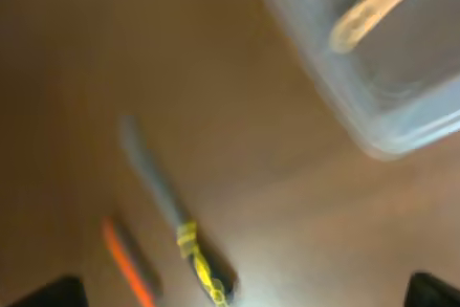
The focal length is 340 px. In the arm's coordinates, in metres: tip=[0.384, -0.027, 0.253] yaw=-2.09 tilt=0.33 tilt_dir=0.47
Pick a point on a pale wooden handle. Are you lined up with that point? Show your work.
Pale wooden handle: pixel (367, 13)
Spot straight below the gripper: (320, 136)
Offset right in the picture ~ 0.033 m
Offset up in the picture ~ 0.112 m
Picture right, in the arm's axes = (cos(yaw), sin(yaw)) = (cos(-2.09), sin(-2.09)) = (-0.496, -0.868)
Picture up, in the arm's axes = (-sin(yaw), cos(yaw)) = (0.868, -0.496)
Move = offset right * picture right + offset up * picture up = 0.033 * (-0.496, -0.868) + 0.112 * (0.868, -0.496) = (0.081, -0.084) m
Target = tip + move = (0.384, -0.027) + (0.081, -0.084) = (0.465, -0.111) m
Distance to move = sqrt(0.081**2 + (-0.084)**2) = 0.117 m
Lined up (within 0.02 m)? 0.117 >= 0.02, so no
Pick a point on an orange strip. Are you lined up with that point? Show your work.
Orange strip: pixel (117, 251)
Spot straight below the gripper: (320, 136)
Offset right in the picture ~ -0.250 m
Offset up in the picture ~ -0.168 m
Picture right, in the arm's axes = (cos(yaw), sin(yaw)) = (cos(-2.09), sin(-2.09)) = (-0.496, -0.868)
Picture up, in the arm's axes = (-sin(yaw), cos(yaw)) = (0.868, -0.496)
Move = offset right * picture right + offset up * picture up = -0.250 * (-0.496, -0.868) + (-0.168) * (0.868, -0.496) = (-0.022, 0.300) m
Target = tip + move = (0.384, -0.027) + (-0.022, 0.300) = (0.362, 0.273) m
Distance to move = sqrt((-0.022)**2 + 0.300**2) = 0.301 m
Lined up (within 0.02 m)? 0.301 >= 0.02, so no
